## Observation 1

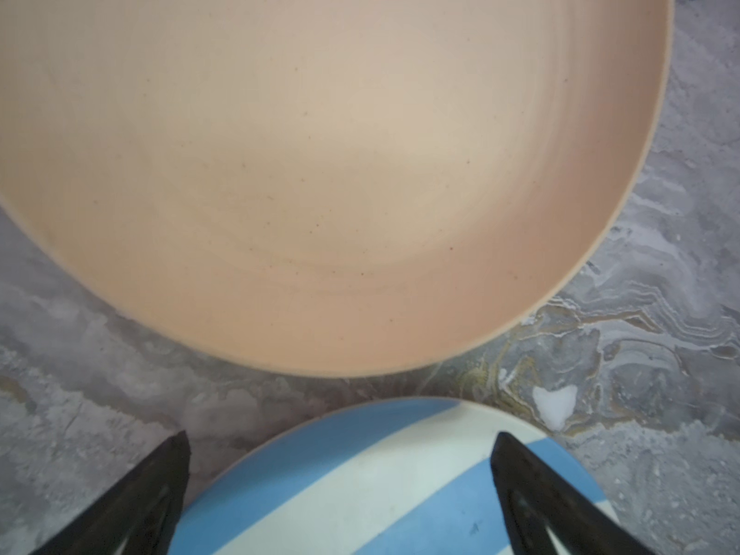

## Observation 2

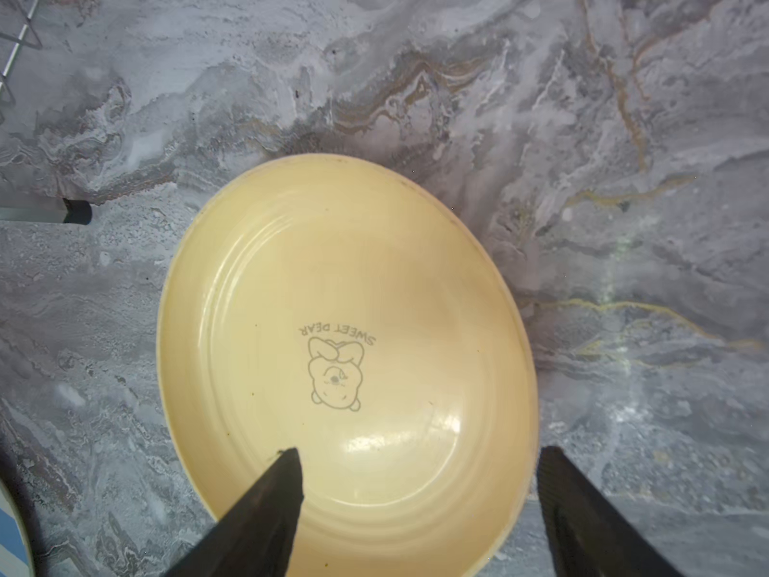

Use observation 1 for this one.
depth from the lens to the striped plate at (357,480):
105 millimeters
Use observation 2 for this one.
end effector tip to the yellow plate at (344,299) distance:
94 millimeters
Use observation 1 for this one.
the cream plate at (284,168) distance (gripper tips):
85 millimeters
